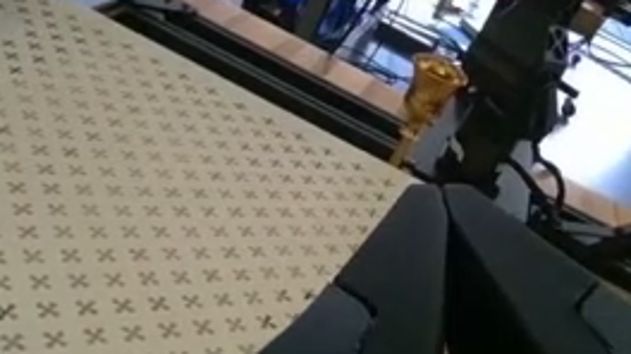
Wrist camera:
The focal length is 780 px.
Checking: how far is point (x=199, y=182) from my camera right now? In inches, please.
13.0 in, roughly.

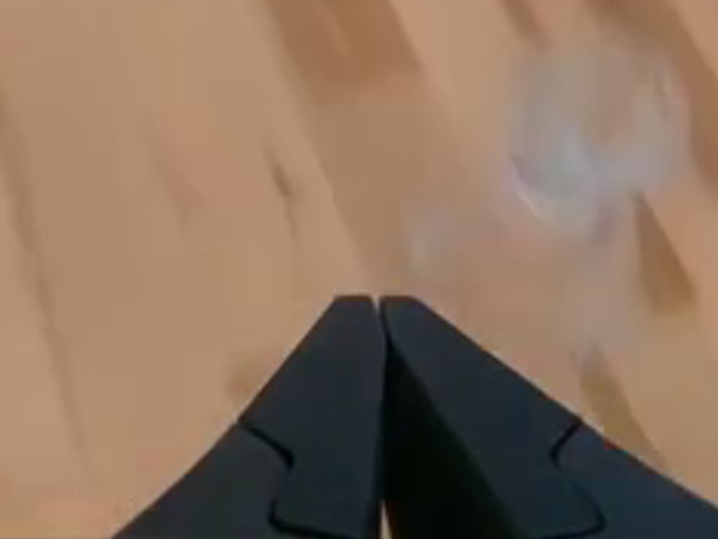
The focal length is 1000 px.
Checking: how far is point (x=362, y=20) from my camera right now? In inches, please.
13.2 in, roughly.

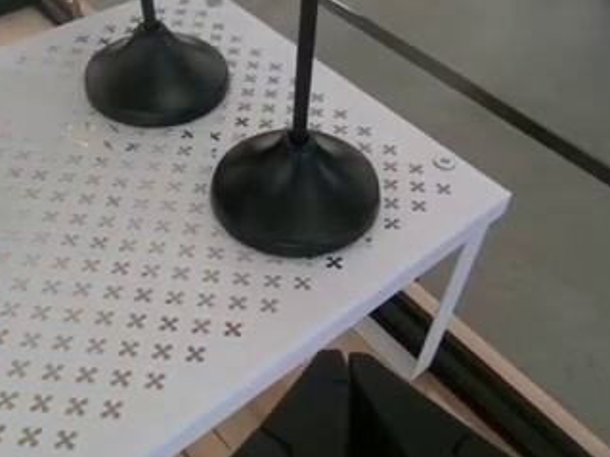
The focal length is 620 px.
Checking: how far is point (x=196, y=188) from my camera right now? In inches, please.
10.2 in, roughly.

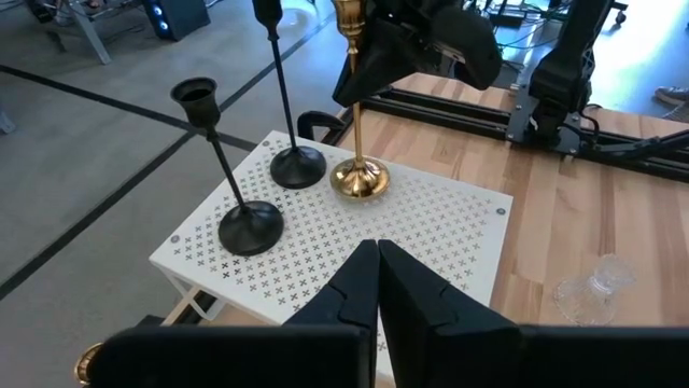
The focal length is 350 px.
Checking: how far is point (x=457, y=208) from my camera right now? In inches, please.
15.3 in, roughly.

